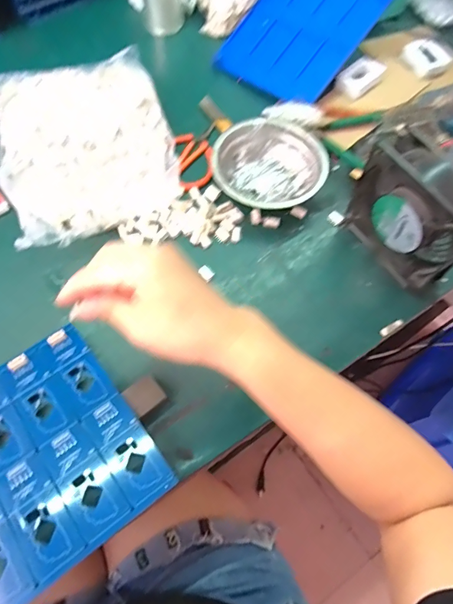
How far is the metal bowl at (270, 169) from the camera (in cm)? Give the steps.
Edge pixels: (211, 162), (330, 162)
Actual size ≈ 13.8 cm
Apparent size = 330 - 211 = 119 px
Focal length ≈ 410 px
Depth = focal length · actual size / apparent size = 410 · 13.8 / 119 = 47.5 cm
